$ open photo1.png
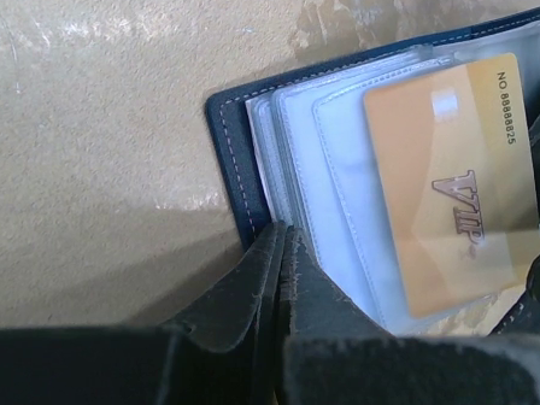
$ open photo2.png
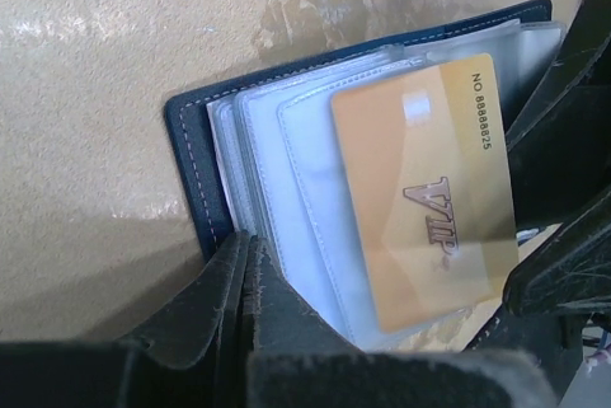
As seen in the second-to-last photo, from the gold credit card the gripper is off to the left.
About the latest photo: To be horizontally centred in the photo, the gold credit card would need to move left.
